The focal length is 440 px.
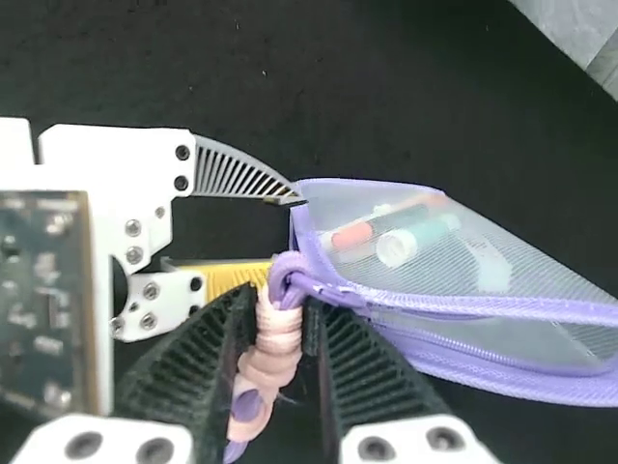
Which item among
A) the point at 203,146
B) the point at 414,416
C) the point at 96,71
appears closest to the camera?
the point at 414,416

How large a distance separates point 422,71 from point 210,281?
28.2 centimetres

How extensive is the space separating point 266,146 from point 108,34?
0.150m

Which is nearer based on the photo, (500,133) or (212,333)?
(212,333)

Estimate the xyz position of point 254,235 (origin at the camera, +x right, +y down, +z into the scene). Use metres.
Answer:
(-0.036, 0.007, 0.318)

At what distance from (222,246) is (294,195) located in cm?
11.9

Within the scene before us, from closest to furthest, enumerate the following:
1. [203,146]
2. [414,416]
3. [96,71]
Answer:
[414,416], [203,146], [96,71]

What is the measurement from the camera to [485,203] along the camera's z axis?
13.68 inches

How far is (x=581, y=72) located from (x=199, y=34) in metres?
0.332

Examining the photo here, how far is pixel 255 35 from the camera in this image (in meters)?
0.356

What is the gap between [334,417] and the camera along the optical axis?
8.3cm

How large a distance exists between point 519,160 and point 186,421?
1.167 ft

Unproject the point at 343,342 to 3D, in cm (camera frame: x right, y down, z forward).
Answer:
(0.9, 2.7, 10.2)

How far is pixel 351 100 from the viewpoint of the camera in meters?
0.354

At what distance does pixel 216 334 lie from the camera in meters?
0.105

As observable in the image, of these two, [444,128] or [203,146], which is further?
[444,128]

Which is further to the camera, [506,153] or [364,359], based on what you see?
[506,153]

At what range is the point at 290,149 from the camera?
13.28 inches

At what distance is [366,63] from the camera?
1.192 ft

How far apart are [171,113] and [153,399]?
0.284 m

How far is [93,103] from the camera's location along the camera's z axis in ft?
1.067

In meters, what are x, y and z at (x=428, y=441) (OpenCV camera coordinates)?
(0.021, 0.037, 0.075)

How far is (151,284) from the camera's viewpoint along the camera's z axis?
0.503 feet
